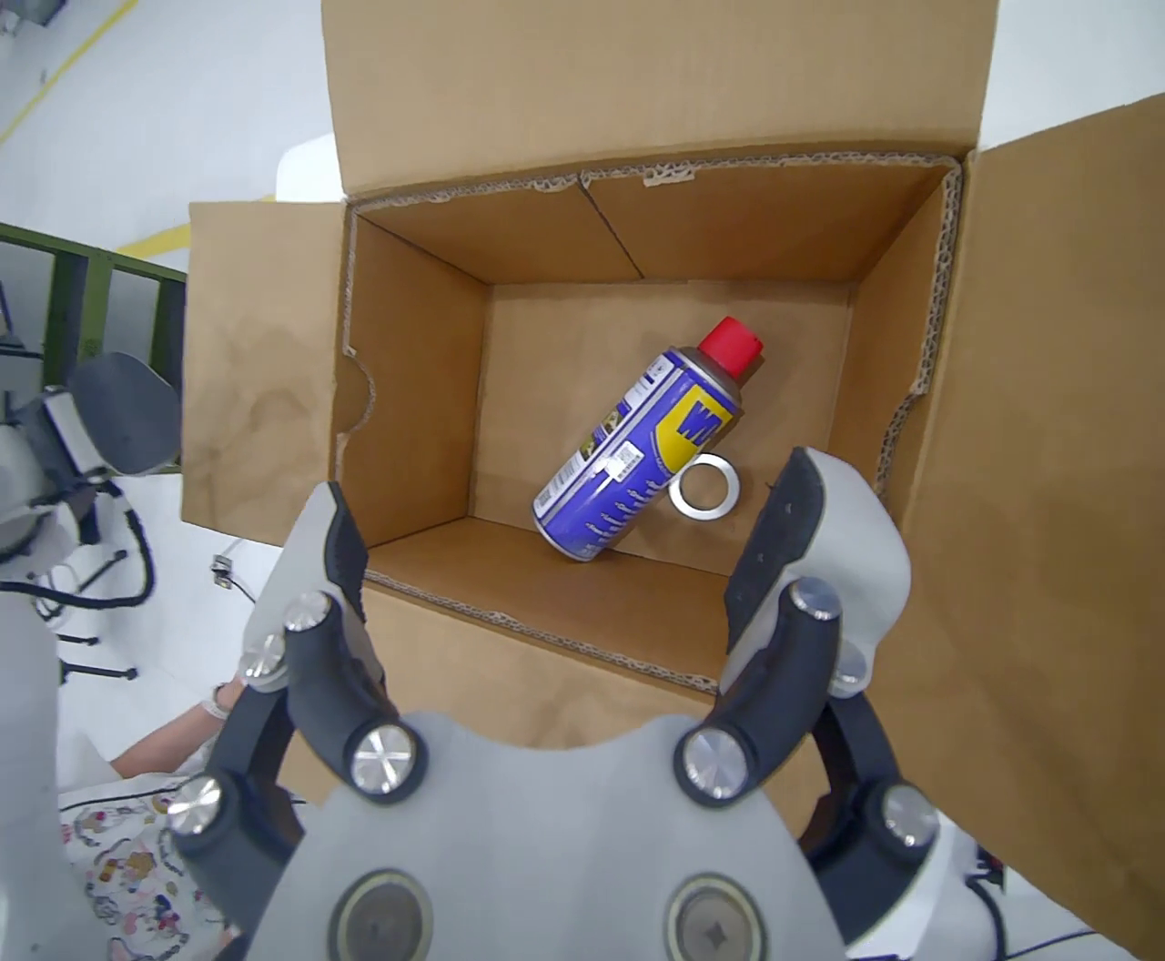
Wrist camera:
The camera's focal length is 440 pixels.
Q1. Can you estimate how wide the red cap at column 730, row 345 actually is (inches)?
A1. 1.3 in

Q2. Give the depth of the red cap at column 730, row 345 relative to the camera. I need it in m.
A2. 0.274 m

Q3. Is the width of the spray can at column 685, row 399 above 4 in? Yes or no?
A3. no

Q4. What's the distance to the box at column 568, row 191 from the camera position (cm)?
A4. 21.4 cm

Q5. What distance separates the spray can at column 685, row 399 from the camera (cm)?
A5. 27.2 cm

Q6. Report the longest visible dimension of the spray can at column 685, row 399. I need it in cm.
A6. 19.6 cm

